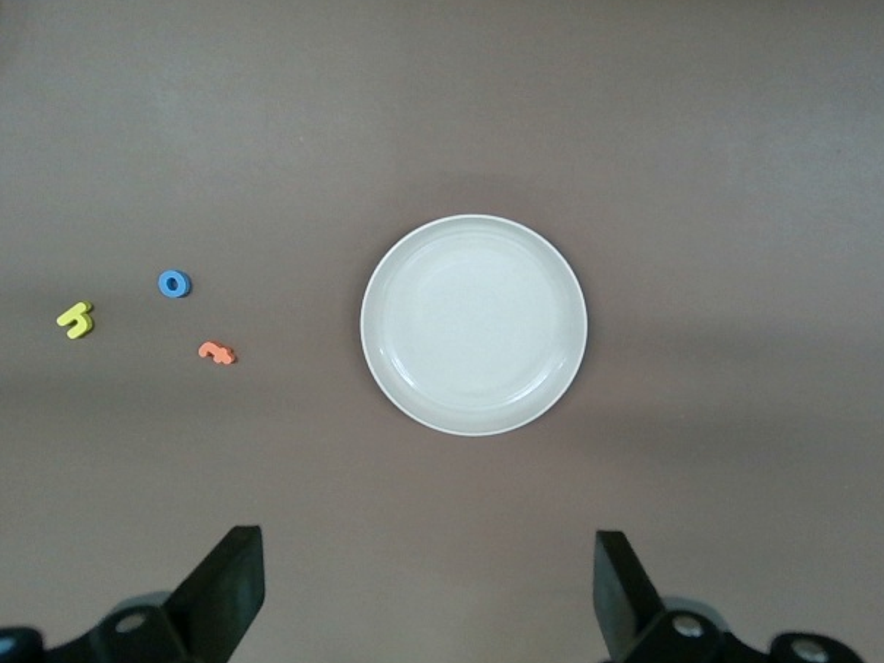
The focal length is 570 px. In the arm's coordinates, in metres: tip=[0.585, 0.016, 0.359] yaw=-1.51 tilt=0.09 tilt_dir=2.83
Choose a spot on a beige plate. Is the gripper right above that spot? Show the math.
Beige plate: pixel (474, 324)
Where the gripper would land: (468, 324)
Error right in the picture ≈ 0.005 m
Error up in the picture ≈ 0.000 m
Picture right, in the arm's axes = (cos(yaw), sin(yaw)) = (cos(-1.51), sin(-1.51)) = (0.061, -0.998)
Picture up, in the arm's axes = (-sin(yaw), cos(yaw)) = (0.998, 0.061)
Move = error right × picture right + error up × picture up = 0.005 × (0.061, -0.998) + 0.000 × (0.998, 0.061) = (0.000, -0.005) m
Goal = tip + move = (0.585, 0.016) + (0.000, -0.005) = (0.585, 0.011) m
Distance to move = √(0.000² + (-0.005)²) = 0.005 m
Lined up (within 0.02 m)? 0.005 < 0.02, so yes
